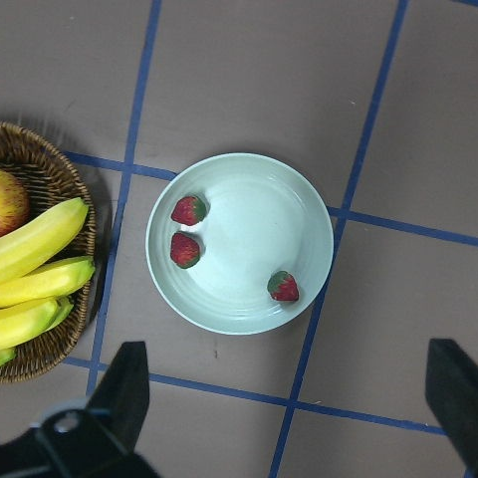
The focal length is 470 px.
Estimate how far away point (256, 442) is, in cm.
57.3
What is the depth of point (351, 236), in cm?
51.5
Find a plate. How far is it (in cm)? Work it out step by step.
Position in the image: (266, 224)
Opposite edges: (145, 243), (333, 243)
Apparent size = 333 − 145 = 188 px
Actual size ≈ 19.7 cm
Distance = focal length × actual size ÷ apparent size = 470 × 19.7 ÷ 188 = 49.2 cm
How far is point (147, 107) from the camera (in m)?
0.485
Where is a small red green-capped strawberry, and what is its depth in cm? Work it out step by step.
Position in the image: (281, 286)
Opposite edges: (267, 286), (297, 286)
Apparent size = 297 − 267 = 30 px
Actual size ≈ 3.2 cm
Distance = focal length × actual size ÷ apparent size = 470 × 3.2 ÷ 30 = 50.1 cm
